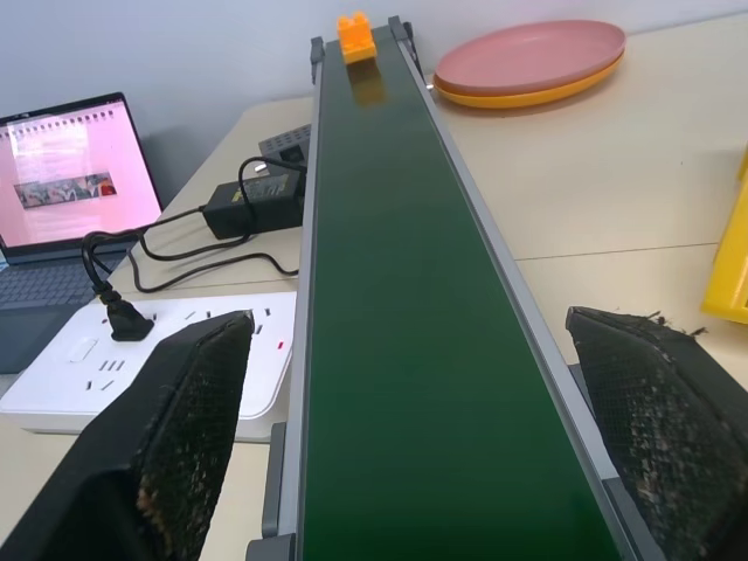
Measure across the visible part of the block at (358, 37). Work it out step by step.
Physical size ≈ 3.4 cm
Edges: (340, 42), (370, 34)
Apparent size = √((370 - 340)² + (42 - 34)²) = 31 px
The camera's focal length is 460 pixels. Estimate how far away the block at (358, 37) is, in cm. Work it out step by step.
Distance = focal length · physical size / apparent size = 460 · 3.4 / 31 = 50.5 cm
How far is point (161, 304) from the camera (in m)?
0.34
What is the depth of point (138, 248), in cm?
46.2
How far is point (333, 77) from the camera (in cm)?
48.7
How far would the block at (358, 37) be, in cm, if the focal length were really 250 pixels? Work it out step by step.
Distance = focal length · physical size / apparent size = 250 · 3.4 / 31 = 27.4 cm
